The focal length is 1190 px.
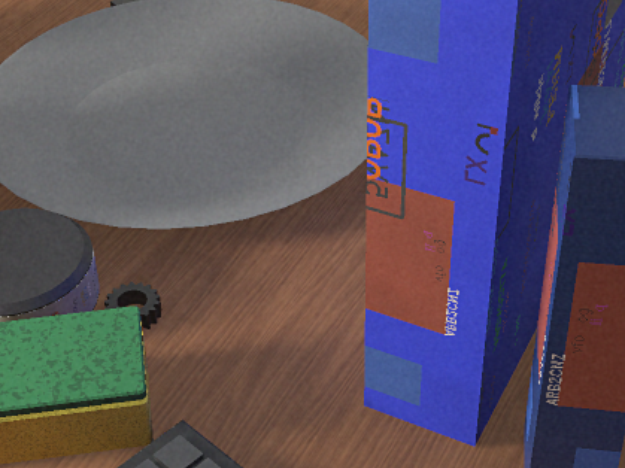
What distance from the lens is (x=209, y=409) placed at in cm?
57.6

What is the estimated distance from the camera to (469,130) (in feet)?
1.481

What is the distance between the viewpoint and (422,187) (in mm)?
478

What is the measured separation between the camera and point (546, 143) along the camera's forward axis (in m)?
0.515

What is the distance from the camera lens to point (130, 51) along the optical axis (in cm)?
82.0

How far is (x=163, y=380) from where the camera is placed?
0.591m

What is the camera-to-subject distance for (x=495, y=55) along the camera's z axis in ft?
1.400

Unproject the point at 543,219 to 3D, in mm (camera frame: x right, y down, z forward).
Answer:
(105, -7, 554)

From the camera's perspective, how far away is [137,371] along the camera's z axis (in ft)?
1.782

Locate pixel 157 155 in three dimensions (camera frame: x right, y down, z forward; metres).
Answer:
(-0.096, -0.048, 0.732)

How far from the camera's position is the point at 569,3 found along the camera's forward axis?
480 millimetres
